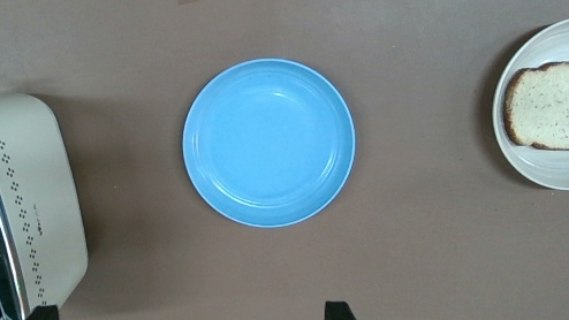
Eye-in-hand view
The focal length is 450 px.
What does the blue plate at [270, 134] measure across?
0.198 metres.
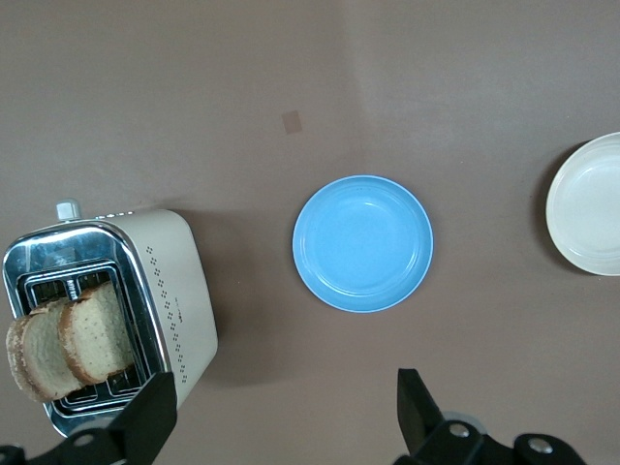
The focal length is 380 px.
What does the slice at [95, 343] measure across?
0.066 metres.
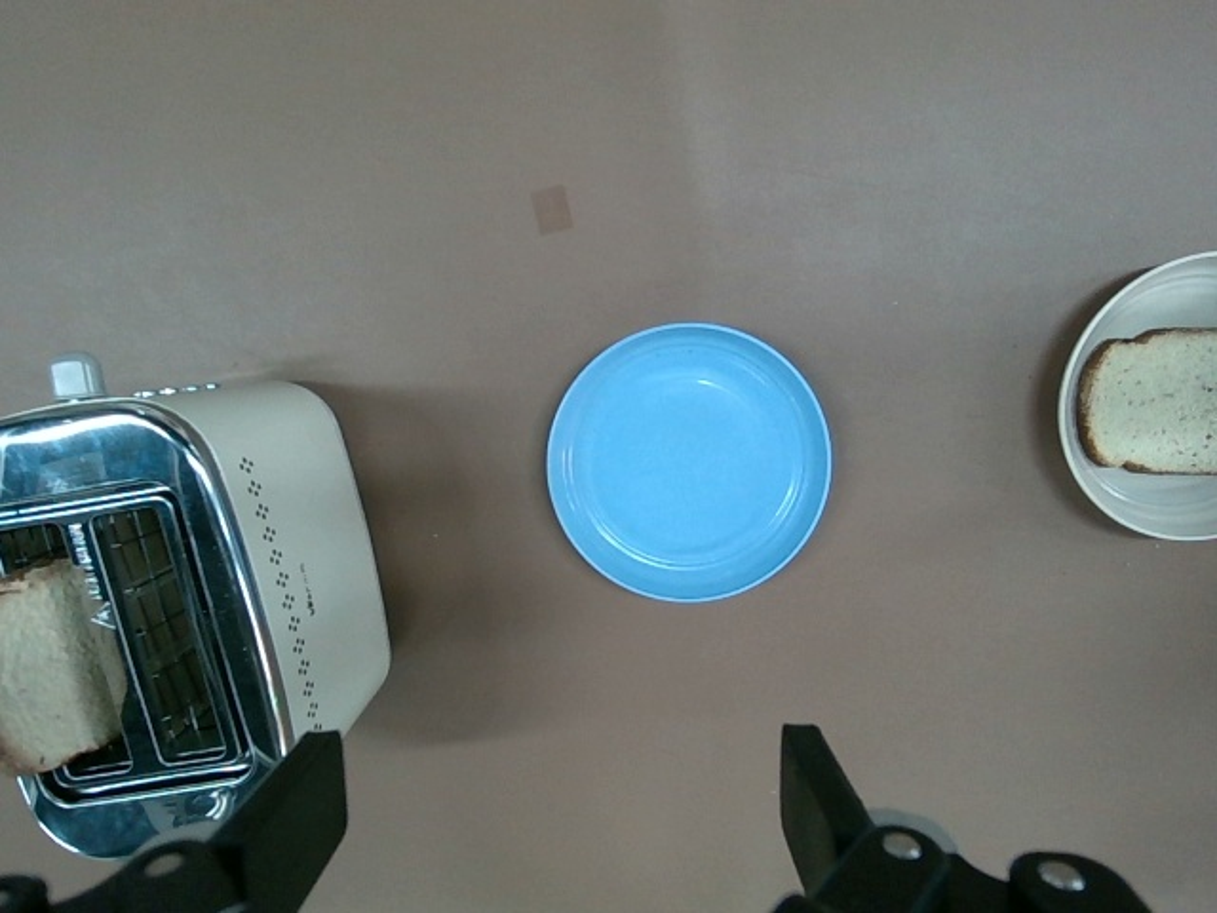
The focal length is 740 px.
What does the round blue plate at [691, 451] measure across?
0.198 metres.
